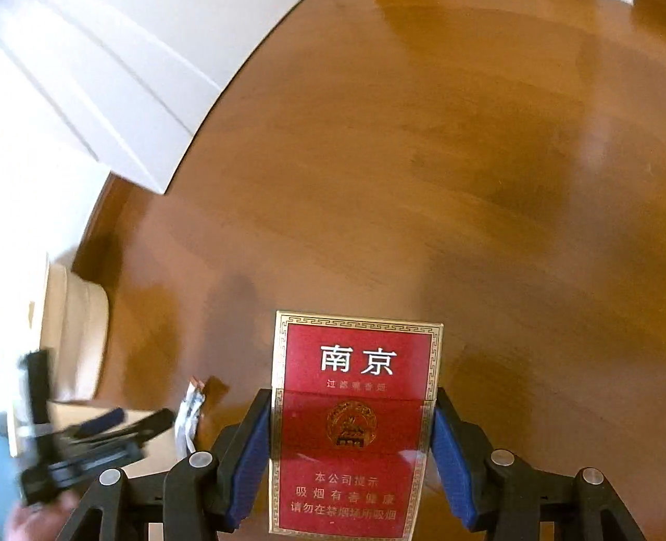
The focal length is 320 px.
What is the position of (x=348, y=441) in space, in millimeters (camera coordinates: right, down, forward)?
(5, 62, 106)

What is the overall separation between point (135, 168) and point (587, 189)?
660 millimetres

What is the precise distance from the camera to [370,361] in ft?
0.366

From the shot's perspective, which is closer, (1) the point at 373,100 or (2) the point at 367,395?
(2) the point at 367,395

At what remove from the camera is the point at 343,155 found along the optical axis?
11.74 inches

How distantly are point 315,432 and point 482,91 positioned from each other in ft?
0.995

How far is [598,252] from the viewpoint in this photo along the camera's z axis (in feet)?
0.522

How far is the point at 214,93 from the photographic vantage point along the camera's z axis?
57.9 cm

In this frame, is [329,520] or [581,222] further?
[581,222]

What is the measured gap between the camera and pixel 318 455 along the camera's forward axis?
10.6 cm

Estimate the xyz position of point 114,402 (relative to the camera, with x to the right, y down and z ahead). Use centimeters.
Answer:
(-38.1, 20.8, 42.5)

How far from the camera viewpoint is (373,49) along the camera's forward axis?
1.127ft

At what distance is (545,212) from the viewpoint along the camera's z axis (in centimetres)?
18.7

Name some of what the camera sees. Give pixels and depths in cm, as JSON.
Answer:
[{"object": "red cigarette pack", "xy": [354, 427], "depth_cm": 10.7}]

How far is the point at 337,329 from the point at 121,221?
720 millimetres

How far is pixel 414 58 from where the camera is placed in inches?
11.88

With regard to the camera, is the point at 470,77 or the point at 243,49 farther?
the point at 243,49
